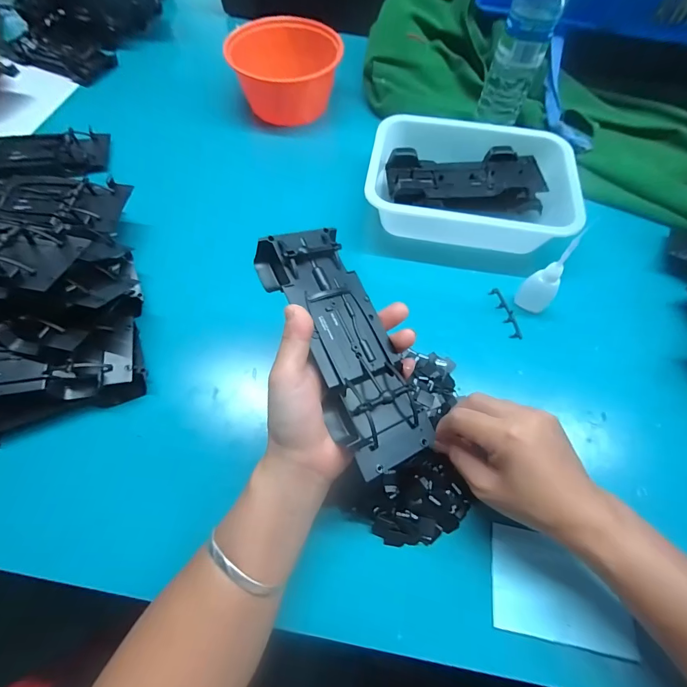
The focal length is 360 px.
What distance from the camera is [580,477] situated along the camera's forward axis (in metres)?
0.250

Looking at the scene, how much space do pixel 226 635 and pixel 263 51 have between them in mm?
694

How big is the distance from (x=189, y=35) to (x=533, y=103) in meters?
0.676

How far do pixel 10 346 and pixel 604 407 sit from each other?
21.84 inches

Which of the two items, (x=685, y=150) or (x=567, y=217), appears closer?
(x=567, y=217)

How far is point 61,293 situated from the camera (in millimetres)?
297

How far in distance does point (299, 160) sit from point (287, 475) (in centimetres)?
54.9

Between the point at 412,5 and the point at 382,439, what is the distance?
0.620m

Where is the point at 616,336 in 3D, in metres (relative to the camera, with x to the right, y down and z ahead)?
(0.293, -0.007, 0.384)

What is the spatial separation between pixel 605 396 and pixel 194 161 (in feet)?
2.114

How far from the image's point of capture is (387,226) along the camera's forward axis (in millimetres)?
461

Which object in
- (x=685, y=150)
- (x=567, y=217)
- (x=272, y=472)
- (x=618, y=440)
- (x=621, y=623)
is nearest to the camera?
(x=272, y=472)

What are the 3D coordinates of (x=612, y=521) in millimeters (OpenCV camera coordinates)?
(172, 114, 229)

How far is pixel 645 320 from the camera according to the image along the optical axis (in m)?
0.388

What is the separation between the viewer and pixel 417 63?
544 millimetres

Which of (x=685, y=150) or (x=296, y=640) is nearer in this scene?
(x=296, y=640)

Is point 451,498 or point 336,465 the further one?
point 451,498

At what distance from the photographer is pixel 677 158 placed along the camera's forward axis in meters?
0.504

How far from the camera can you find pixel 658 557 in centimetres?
21.6

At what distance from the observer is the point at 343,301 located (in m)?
0.284

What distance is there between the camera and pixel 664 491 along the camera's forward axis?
0.318m

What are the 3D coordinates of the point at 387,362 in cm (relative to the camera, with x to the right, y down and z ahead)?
(3.5, 1.5, 27.9)

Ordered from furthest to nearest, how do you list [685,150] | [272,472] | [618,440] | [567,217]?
[685,150] > [567,217] > [618,440] > [272,472]
